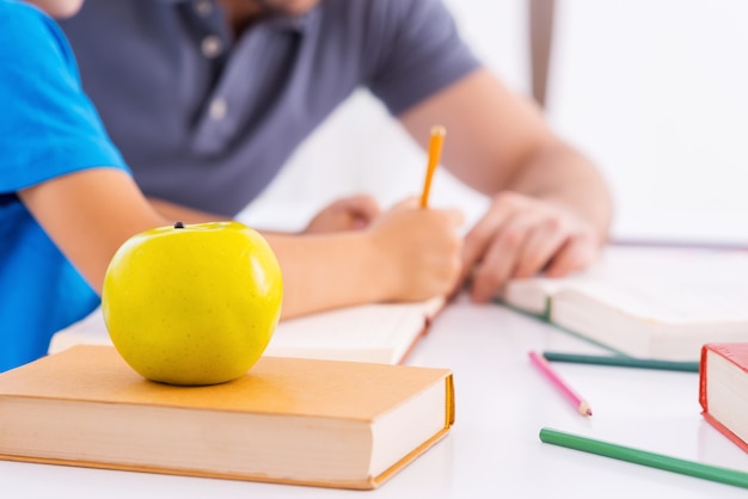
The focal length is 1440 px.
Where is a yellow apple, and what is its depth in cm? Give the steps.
Location: (192, 301)
Edge pixels: (106, 325), (281, 279)
Size in the image = √((281 − 106)² + (325 − 279)²) = 181 px
True size ≈ 9.4 cm
Distance from the camera = focal length × true size / size in the image = 1440 × 9.4 / 181 = 74.8 cm
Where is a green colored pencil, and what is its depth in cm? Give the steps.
Location: (623, 362)
Edge pixels: (543, 355), (698, 368)
Size in the image = √((698 − 543)² + (368 − 355)²) = 156 px
True size ≈ 10.0 cm
Distance from the camera = focal length × true size / size in the image = 1440 × 10.0 / 156 = 92.3 cm
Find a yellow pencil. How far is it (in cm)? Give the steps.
Location: (433, 161)
Edge pixels: (423, 207), (440, 127)
Size in the image = √((440 − 423)² + (207 − 127)²) = 82 px
True size ≈ 5.5 cm
Distance from the camera = focal length × true size / size in the image = 1440 × 5.5 / 82 = 96.6 cm
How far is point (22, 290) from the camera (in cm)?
105.5
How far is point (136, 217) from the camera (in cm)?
97.7
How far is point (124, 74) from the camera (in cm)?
149.9
